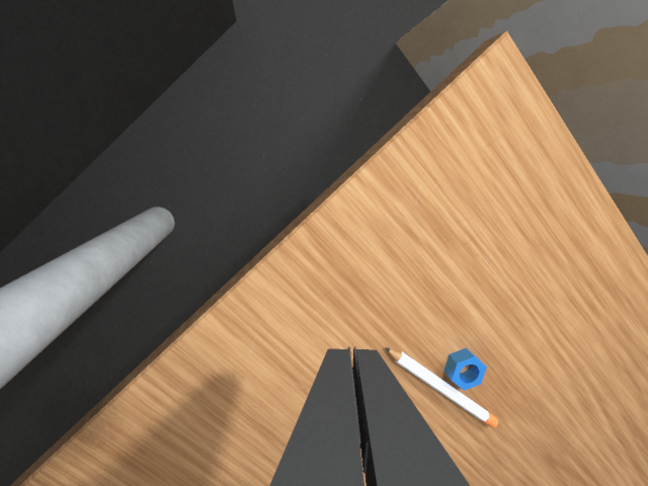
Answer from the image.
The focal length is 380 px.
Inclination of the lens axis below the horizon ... 74°
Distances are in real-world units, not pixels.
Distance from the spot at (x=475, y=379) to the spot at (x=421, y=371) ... 1.7 inches
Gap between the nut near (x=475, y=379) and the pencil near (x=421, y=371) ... 0.2 inches
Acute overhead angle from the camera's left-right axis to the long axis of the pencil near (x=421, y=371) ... 39°
